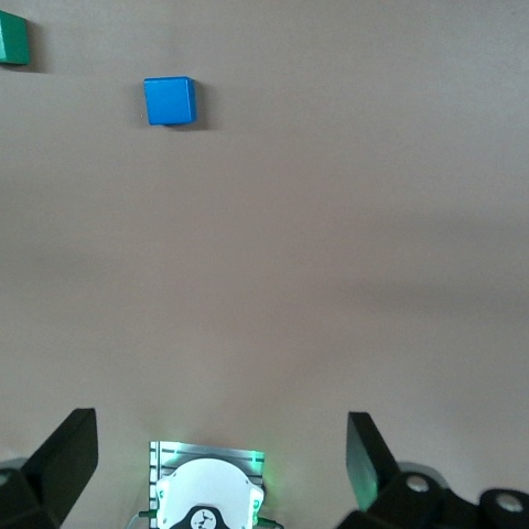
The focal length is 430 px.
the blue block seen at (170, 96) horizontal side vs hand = left
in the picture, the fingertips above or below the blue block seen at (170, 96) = below
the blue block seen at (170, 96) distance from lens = 47.5 cm
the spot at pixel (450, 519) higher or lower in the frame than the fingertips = lower
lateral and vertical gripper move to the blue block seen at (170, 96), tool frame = left 8.1 cm; up 21.2 cm
